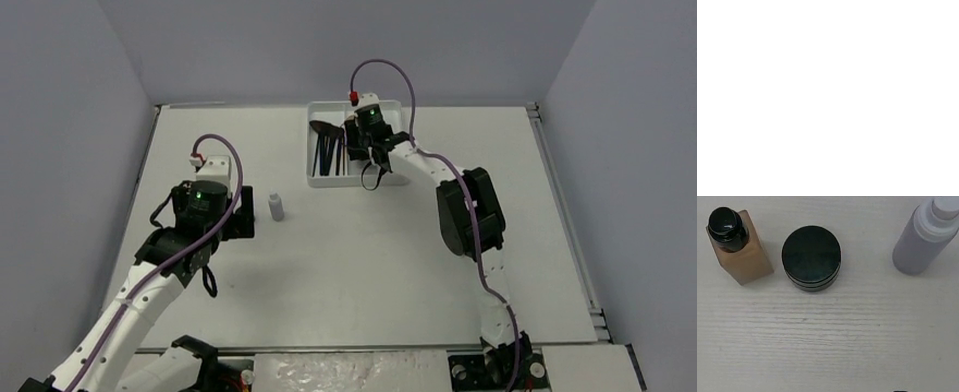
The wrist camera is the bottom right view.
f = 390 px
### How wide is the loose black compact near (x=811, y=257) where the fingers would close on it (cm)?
Close to 4.3 cm.

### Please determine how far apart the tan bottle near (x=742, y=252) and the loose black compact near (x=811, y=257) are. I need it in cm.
approx 5.5 cm

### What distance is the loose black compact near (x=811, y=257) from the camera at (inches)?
11.4 in from the camera.

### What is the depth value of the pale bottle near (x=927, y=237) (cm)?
The pale bottle near (x=927, y=237) sits about 24.1 cm away.

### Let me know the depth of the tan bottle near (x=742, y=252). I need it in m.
About 0.262 m from the camera.

